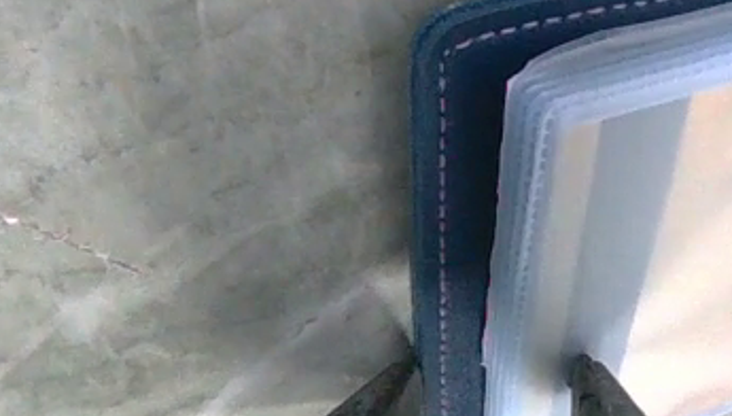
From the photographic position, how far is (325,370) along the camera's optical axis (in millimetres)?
143

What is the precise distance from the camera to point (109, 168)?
0.360 ft

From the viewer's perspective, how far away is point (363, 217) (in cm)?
12.5

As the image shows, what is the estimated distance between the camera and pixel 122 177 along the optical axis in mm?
111

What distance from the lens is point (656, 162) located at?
0.394 ft

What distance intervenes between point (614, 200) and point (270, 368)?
0.06m

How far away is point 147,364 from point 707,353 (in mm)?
97

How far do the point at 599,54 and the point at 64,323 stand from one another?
75 millimetres

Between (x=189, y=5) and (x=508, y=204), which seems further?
(x=508, y=204)

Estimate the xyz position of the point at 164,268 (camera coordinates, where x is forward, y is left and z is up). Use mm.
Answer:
(121, 25, -8)

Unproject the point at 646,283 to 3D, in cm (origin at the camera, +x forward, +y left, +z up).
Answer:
(13.8, -4.4, -1.2)

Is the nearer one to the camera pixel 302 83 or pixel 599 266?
pixel 302 83

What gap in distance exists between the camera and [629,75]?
11.0 centimetres

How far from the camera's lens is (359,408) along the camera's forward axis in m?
0.12

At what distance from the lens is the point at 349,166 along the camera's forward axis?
0.393ft

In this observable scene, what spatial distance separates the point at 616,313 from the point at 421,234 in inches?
1.43

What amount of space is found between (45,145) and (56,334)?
0.03 m

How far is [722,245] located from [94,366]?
0.09 m

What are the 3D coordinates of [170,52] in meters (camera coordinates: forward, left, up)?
(0.103, 0.020, 0.016)

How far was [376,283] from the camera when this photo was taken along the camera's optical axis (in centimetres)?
13.5

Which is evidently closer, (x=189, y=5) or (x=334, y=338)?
(x=189, y=5)
